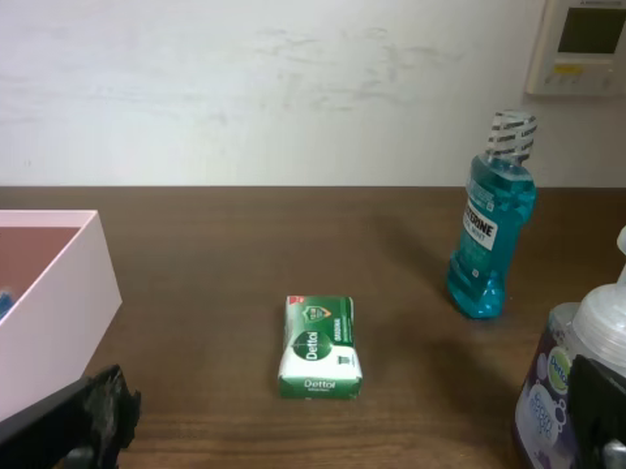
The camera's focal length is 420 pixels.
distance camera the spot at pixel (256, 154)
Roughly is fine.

0.61 m

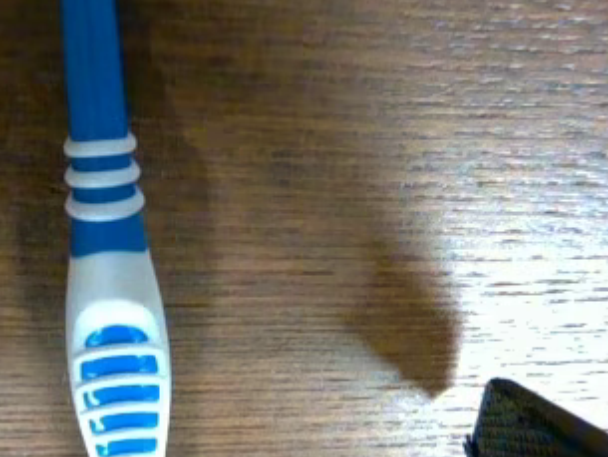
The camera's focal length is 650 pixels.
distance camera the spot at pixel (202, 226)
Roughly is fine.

0.09 m

